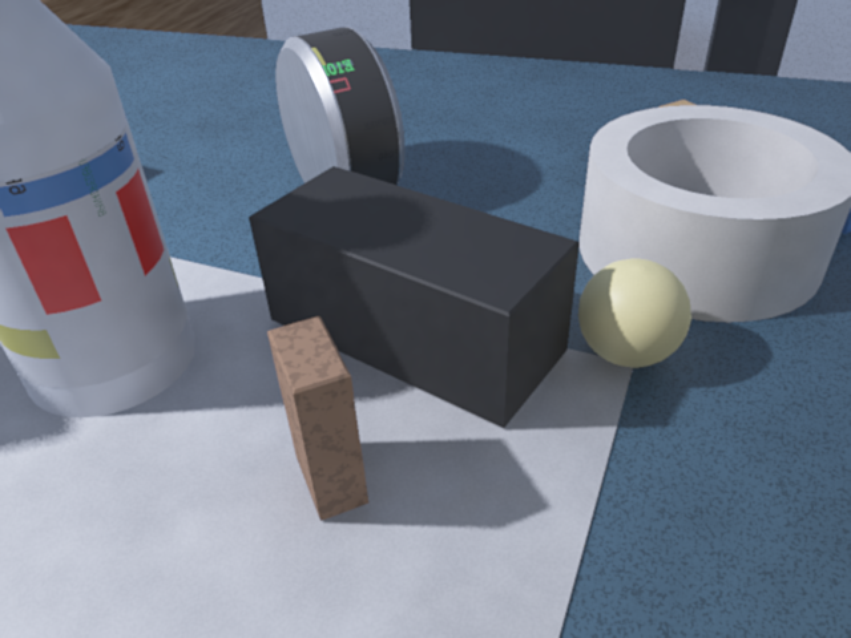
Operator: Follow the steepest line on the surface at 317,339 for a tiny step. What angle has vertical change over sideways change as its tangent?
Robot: approximately 0 deg
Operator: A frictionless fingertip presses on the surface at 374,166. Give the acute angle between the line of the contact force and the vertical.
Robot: approximately 81 deg
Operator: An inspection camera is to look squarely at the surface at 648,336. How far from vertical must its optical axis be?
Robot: approximately 77 deg
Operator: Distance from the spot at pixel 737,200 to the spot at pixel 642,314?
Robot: approximately 68 millimetres
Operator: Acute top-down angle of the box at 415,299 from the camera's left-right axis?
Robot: approximately 35 deg
